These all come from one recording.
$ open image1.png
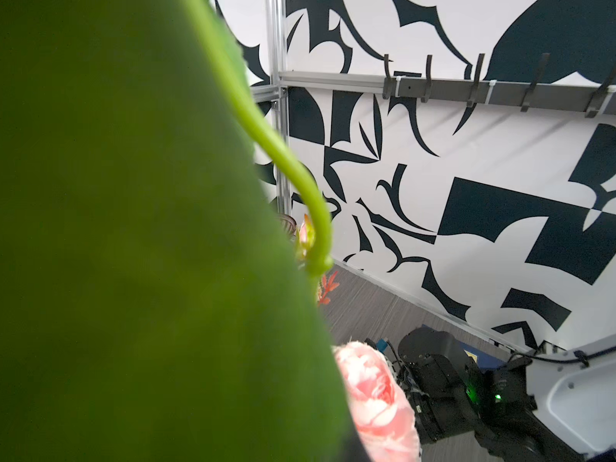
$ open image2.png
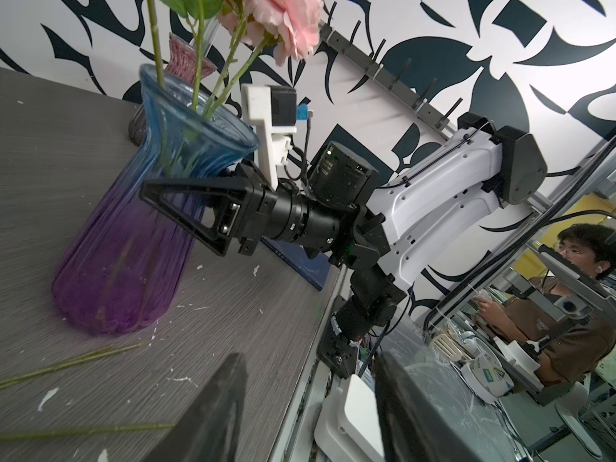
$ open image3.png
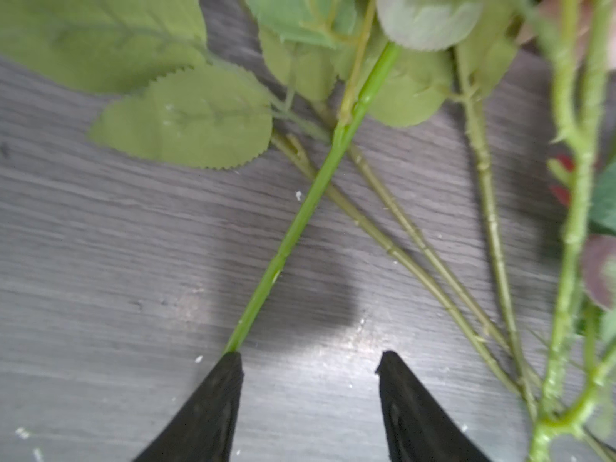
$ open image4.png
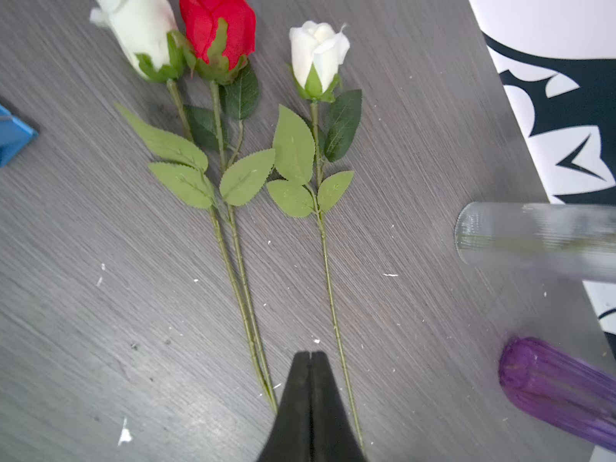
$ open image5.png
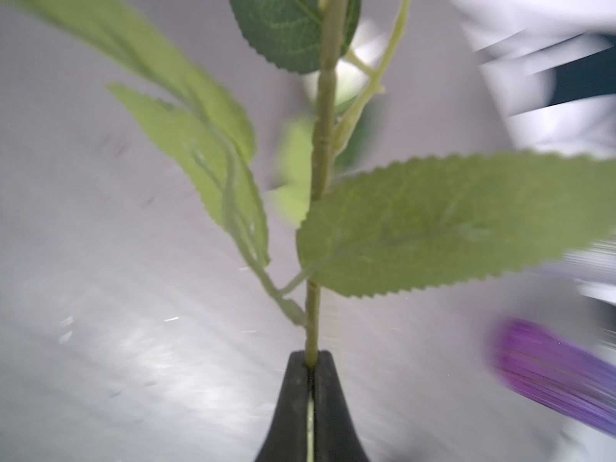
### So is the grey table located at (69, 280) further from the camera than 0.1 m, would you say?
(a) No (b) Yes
(b) Yes

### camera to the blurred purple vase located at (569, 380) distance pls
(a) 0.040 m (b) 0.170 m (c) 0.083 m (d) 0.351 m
(d) 0.351 m

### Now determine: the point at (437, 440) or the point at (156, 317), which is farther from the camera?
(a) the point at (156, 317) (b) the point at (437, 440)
(b) the point at (437, 440)

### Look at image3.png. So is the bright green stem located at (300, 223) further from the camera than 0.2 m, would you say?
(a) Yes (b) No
(b) No

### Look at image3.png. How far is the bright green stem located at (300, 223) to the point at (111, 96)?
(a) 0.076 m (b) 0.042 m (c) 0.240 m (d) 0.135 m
(a) 0.076 m

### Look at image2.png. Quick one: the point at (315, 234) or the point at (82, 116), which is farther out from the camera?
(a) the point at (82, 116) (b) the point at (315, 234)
(a) the point at (82, 116)

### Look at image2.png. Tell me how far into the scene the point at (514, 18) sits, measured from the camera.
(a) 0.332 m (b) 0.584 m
(b) 0.584 m

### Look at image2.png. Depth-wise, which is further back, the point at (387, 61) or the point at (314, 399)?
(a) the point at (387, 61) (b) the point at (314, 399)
(a) the point at (387, 61)

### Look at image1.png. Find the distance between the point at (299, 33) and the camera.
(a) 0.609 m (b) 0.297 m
(a) 0.609 m

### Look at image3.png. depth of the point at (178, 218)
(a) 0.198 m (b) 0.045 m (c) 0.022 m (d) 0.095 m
(d) 0.095 m

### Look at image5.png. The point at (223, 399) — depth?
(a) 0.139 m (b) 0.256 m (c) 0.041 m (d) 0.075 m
(b) 0.256 m

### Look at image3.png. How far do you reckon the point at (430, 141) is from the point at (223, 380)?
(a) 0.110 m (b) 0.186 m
(a) 0.110 m

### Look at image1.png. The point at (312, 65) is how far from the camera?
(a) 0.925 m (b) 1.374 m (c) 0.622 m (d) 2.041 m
(c) 0.622 m

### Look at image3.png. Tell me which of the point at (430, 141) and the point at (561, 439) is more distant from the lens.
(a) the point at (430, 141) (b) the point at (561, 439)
(b) the point at (561, 439)

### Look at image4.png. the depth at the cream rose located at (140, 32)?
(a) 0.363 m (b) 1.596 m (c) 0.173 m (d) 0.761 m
(c) 0.173 m

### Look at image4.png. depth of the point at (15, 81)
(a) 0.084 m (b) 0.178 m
(b) 0.178 m

